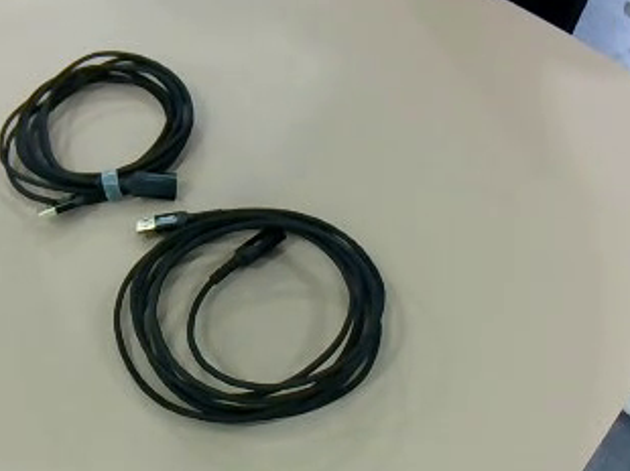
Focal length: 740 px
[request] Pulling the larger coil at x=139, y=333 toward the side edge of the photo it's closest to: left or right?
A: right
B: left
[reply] B
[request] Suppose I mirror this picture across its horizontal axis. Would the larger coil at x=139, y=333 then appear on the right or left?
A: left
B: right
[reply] A
